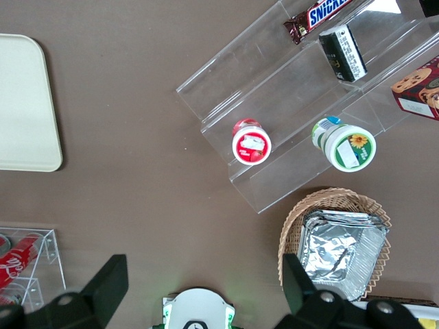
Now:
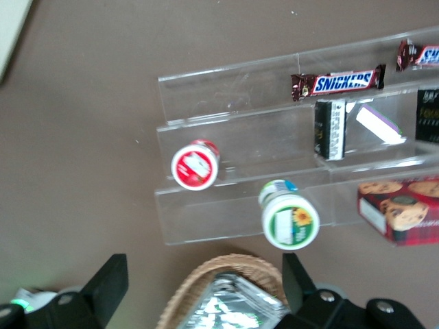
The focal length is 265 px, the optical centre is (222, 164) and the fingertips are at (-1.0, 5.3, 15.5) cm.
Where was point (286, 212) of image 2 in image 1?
[344, 143]
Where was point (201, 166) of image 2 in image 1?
[256, 143]
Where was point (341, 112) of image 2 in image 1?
[346, 35]
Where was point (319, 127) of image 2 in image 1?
[333, 58]
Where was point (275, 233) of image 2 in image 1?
[343, 163]
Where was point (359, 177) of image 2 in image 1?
[388, 81]
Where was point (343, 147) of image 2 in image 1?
[362, 63]
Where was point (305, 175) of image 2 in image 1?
[341, 104]
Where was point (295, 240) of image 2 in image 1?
[362, 159]
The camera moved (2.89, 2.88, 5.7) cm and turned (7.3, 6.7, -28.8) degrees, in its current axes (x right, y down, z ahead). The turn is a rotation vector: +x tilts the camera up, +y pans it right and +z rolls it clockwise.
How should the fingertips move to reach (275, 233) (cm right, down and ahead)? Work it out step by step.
Match in image 1: (343, 163)
Lens distortion: small, but the point shifts too little to triangulate reliably
Estimated depth ≈ 26.5 cm
Right of the camera = (x - centre x) × depth / focal length = (275 - 222) × 26.5 / 265 = 5.3 cm
Down from the camera = (y - centre y) × depth / focal length = (233 - 164) × 26.5 / 265 = 6.9 cm
From the fingertips = (right, down, depth) - fingertips = (5.3, 6.9, 26.5) - (-1.0, 5.3, 15.5) = (6.3, 1.6, 11.0) cm
Would the fingertips close on that exact spot? no
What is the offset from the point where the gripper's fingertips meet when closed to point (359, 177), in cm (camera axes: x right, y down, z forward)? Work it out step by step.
Match in image 1: (388, 81)
Lens distortion: small
With the camera's turn undone = (388, 81) rotated by (-7.3, -6.7, 28.8) degrees = (357, 195)
Parallax in y = 195 - 177 = 18 px
Pixels from centre = 195 - 164 = 31 px
Depth = (focal length × move down - pixels from centre × move ahead) / parallax = (265 × 2.88 - 31 × 5.7) / 18 = (763.2 - 176.7) / 18 = 586.5 / 18 = 32.6 cm
Right of the camera = (x - centre x) × depth / focal length = (359 - 222) × 32.6 / 265 = 16.9 cm
Down from the camera = (y - centre y) × depth / focal length = (177 - 164) × 32.6 / 265 = 1.6 cm
From the fingertips = (right, down, depth) - fingertips = (16.9, 1.6, 32.6) - (-1.0, 5.3, 15.5) = (17.9, -3.7, 17.1) cm
Would the fingertips close on that exact spot? no
